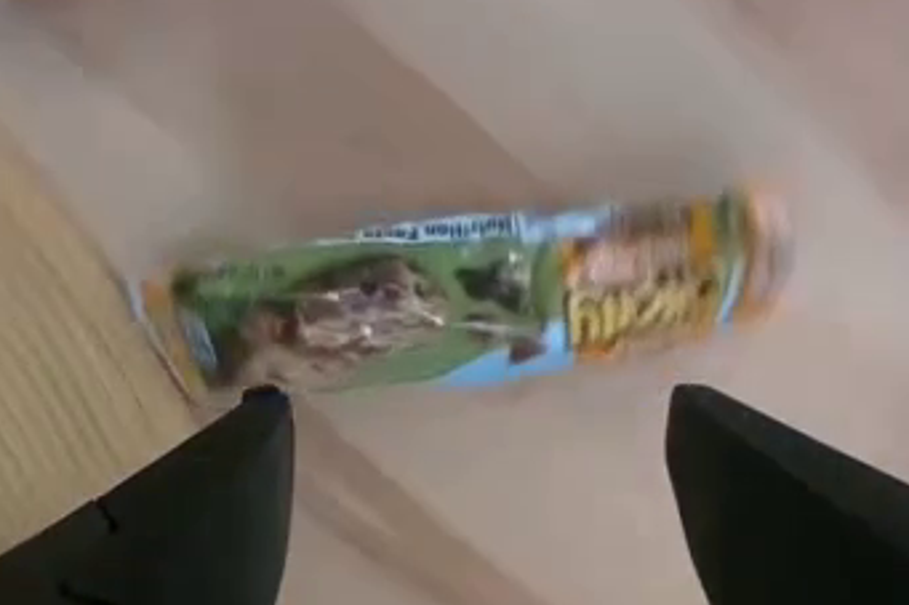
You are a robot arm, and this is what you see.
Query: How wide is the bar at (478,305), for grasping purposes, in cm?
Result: Close to 3.4cm.
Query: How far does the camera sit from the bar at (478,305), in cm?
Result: Roughly 16.5cm.
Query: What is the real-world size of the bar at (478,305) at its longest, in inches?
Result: It measures roughly 4.9in.
